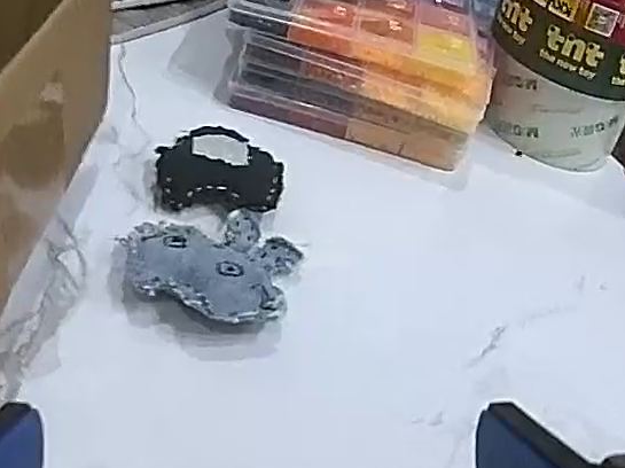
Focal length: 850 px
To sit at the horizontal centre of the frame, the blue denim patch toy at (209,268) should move right.
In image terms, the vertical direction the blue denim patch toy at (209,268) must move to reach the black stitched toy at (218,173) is up.
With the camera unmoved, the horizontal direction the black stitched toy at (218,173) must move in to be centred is right.
